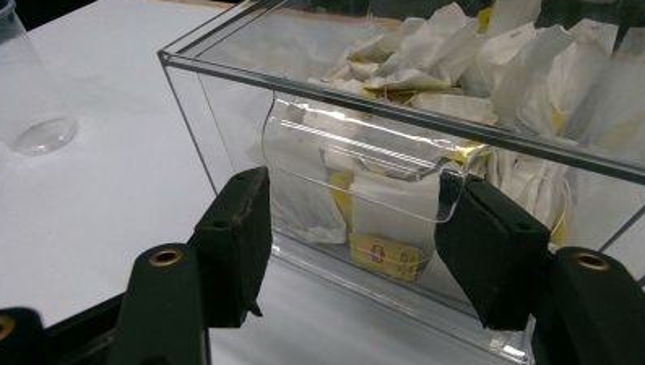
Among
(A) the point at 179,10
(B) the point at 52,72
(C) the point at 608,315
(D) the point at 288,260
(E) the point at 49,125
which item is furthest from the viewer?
(A) the point at 179,10

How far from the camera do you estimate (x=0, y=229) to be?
220 millimetres

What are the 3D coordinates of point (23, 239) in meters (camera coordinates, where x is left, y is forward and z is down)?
(0.181, 0.213, 0.034)

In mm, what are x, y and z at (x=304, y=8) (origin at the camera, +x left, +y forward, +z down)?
(9, 187, -92)

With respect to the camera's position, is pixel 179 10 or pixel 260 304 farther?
pixel 179 10

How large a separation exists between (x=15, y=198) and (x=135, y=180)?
0.08m

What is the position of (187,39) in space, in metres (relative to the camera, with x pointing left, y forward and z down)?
(0.049, 0.128, -0.052)

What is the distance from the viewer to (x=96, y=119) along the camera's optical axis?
0.967 ft

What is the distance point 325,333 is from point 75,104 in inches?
11.84

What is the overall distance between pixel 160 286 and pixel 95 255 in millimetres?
174

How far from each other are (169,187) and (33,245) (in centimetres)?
8.3

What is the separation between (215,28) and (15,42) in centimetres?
18.6

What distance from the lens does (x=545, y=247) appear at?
0.07m

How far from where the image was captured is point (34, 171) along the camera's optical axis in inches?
10.05

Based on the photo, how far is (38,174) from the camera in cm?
25.3

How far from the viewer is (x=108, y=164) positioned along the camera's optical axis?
0.832 ft

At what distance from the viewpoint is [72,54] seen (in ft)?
1.25

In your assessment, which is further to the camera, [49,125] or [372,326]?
[49,125]

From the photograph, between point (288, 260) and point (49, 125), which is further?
point (49, 125)

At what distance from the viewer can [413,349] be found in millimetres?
156

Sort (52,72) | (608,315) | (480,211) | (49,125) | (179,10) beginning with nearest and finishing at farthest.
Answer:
(608,315) → (480,211) → (49,125) → (52,72) → (179,10)

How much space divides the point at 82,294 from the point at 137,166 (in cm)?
9.6

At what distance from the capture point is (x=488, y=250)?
7.3 centimetres
